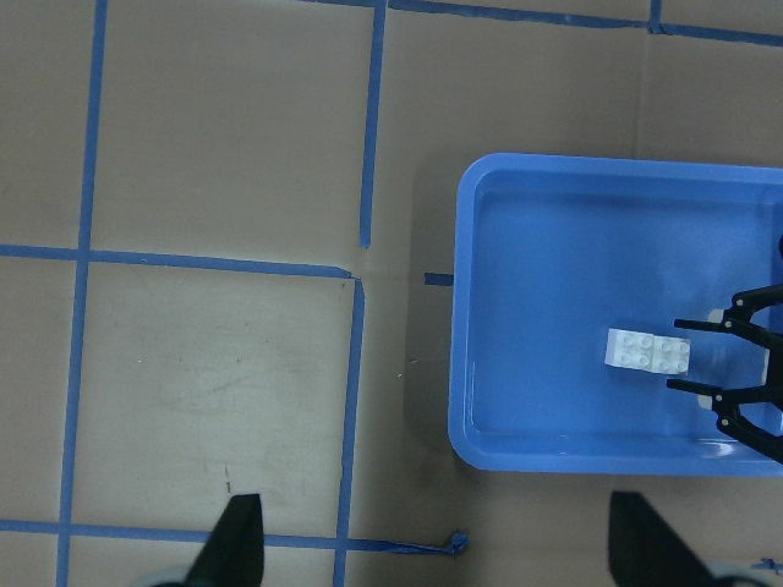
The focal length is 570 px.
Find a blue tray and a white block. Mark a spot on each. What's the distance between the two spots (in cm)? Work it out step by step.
Blue tray: at (578, 247), depth ≈ 51.2 cm
White block: at (642, 351), depth ≈ 49.4 cm
Gap across the image ≈ 10.5 cm
Depth gap = 51.2 - 49.4 = 1.8 cm
Straight-line distance = sqrt(gap across the image^2 + depth gap^2) = sqrt(10.5^2 + 1.8^2) = 10.7 cm
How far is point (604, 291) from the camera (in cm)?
51.3
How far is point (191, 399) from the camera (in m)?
0.503
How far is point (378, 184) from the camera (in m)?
0.508
